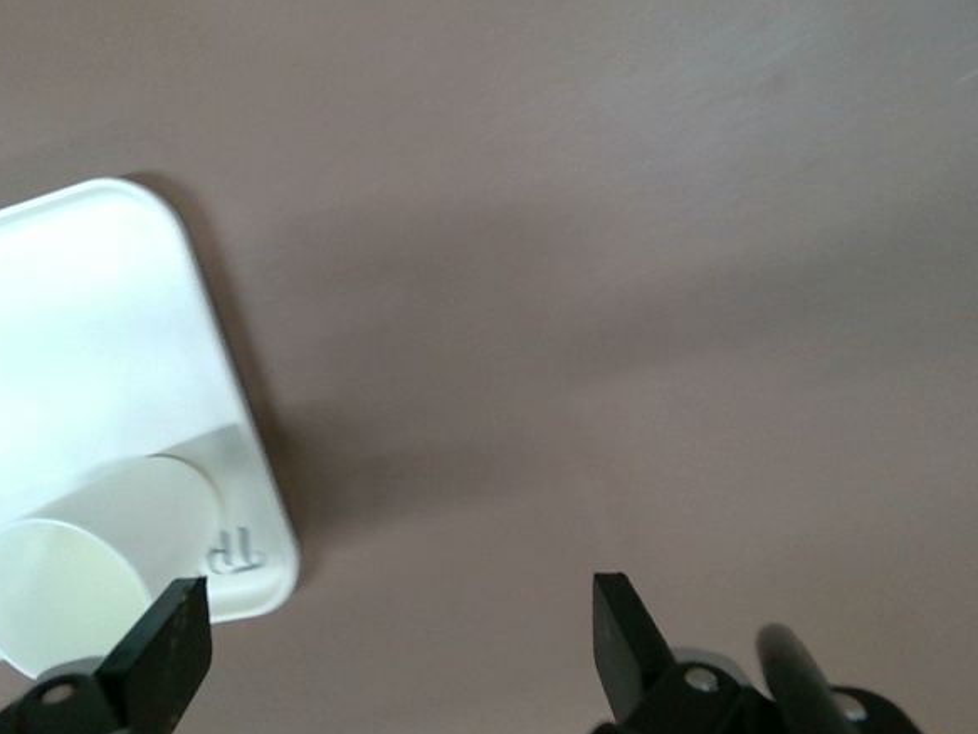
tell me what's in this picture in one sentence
a white cup-like cylinder is on a white tray with rounded corners at the left of a plain brownish surface, with two black gripper jaws at the bottom edge.
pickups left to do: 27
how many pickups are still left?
27 pickups
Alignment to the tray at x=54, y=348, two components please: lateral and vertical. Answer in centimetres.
Roughly 17.2 cm to the left and 4.3 cm up.
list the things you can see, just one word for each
tray, cup, gripper
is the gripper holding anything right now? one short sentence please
no, its jaws are open with nothing held between them.
